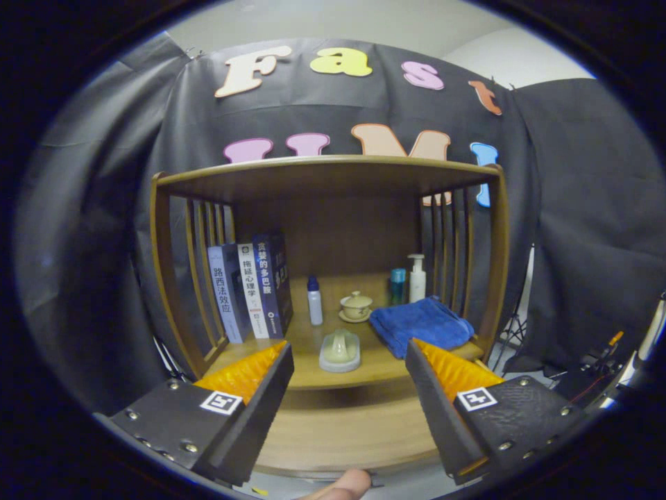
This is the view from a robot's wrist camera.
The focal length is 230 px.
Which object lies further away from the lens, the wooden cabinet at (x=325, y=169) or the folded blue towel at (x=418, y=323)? The folded blue towel
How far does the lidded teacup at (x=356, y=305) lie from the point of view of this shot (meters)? About 0.520 m
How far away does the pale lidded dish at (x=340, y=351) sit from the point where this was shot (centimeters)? About 35.6 cm
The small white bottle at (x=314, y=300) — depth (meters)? About 0.530 m
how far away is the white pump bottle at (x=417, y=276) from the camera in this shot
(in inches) About 21.9 in
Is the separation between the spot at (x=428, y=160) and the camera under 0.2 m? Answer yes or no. No
